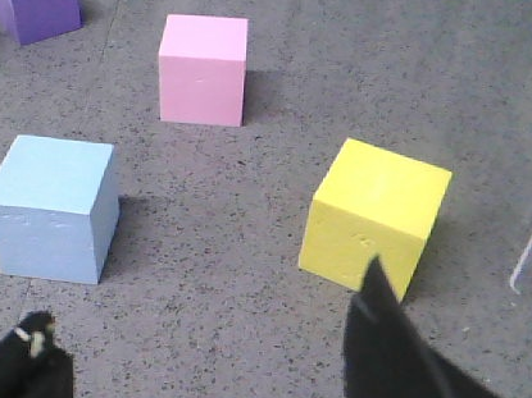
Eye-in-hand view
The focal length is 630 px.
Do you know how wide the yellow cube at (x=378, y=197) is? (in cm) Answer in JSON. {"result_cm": 6.0}
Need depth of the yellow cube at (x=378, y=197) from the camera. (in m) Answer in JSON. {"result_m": 0.342}
